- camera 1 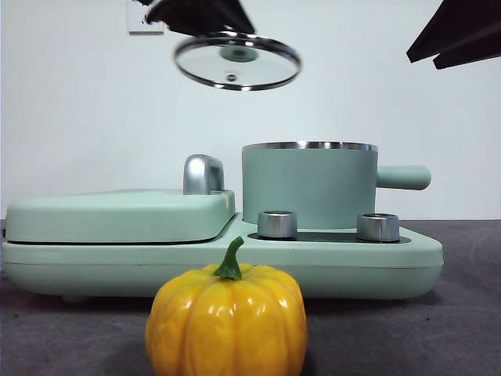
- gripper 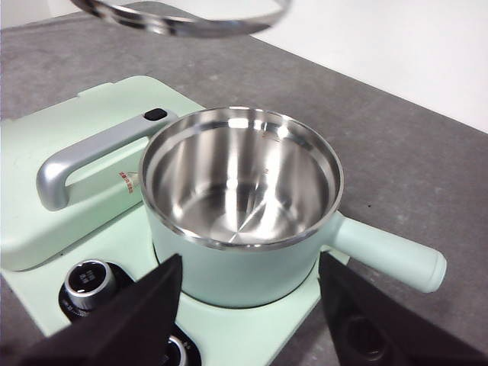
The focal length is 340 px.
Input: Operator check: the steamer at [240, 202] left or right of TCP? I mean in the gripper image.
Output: left
